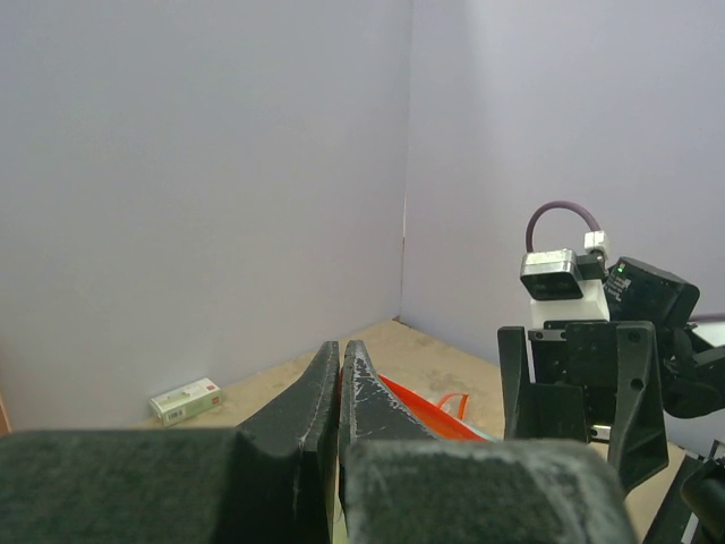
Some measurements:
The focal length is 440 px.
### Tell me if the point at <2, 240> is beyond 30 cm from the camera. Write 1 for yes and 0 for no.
1

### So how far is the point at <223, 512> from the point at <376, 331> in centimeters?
~111.8 cm

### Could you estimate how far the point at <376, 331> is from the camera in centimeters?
~114.4 cm

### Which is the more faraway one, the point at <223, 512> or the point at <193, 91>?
The point at <193, 91>

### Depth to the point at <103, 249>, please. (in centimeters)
~68.9 cm

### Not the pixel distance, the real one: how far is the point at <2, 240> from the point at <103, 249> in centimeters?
~12.4 cm

